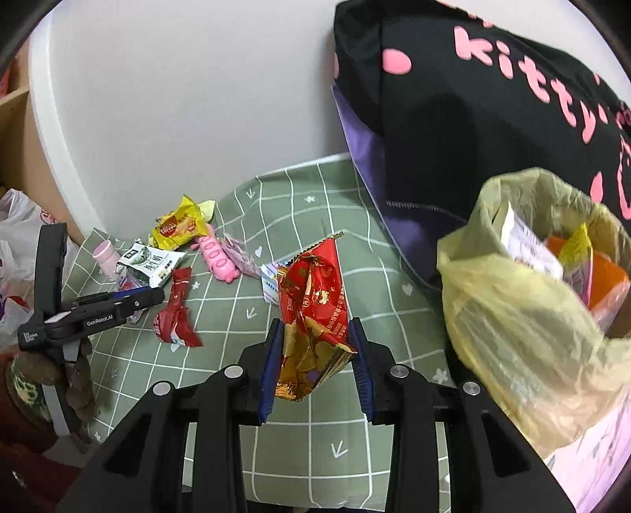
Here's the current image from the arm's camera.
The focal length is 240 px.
For pixel column 269, row 60 and the yellow bag at column 512, row 315, whose distance to the camera is larger?

Pixel column 269, row 60.

Distance of the red-gold wrapper at column 313, row 311 from the lens? A rough figure will do.

5 inches.

Camera distance of pixel column 468, row 305? A rough figure will do.

5 inches.

How do pixel column 270, row 395 and pixel column 385, row 155 compare, which is closer to the camera?

Pixel column 270, row 395.

Compute the depth of pixel column 483, row 158 in camera coordinates. A rough figure will do.

8 inches.

Which object has the greater depth, pixel column 223, row 407 or pixel column 395, row 337?

Pixel column 395, row 337.

